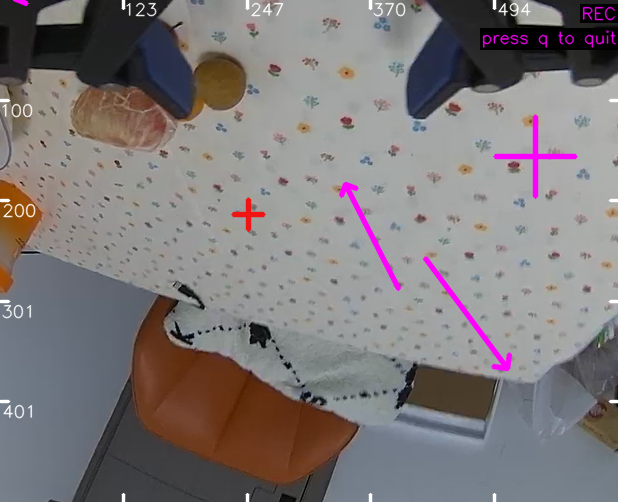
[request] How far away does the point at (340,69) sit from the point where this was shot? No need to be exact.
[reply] 206 millimetres.
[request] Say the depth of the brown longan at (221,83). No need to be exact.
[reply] 214 millimetres.
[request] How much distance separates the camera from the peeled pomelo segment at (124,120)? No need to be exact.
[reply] 251 millimetres.
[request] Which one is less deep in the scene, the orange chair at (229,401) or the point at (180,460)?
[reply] The orange chair at (229,401).
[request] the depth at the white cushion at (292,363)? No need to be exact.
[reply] 826 millimetres.
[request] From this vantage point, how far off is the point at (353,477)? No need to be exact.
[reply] 1482 millimetres.
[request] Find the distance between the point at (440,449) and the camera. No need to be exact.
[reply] 1487 millimetres.
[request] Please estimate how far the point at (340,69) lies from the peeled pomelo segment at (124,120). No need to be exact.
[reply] 131 millimetres.
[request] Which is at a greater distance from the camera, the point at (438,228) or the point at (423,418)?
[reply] The point at (423,418).
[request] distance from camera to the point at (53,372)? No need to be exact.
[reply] 1334 millimetres.
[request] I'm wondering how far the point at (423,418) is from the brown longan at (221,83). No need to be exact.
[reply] 1537 millimetres.
